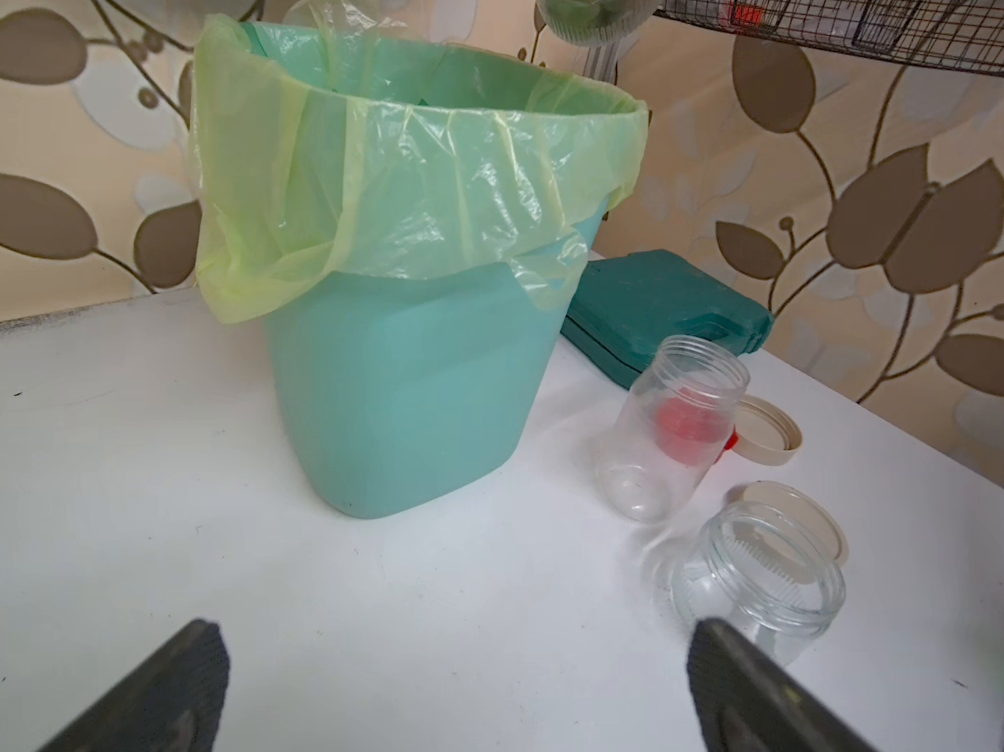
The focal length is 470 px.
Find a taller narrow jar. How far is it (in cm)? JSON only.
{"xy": [672, 428], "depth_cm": 33.0}
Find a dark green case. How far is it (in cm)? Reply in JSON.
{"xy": [661, 305], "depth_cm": 55.4}
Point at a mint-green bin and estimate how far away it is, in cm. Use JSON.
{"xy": [415, 395], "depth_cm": 27.3}
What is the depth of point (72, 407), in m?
0.385
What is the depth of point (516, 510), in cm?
37.0
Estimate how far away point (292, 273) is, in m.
0.214
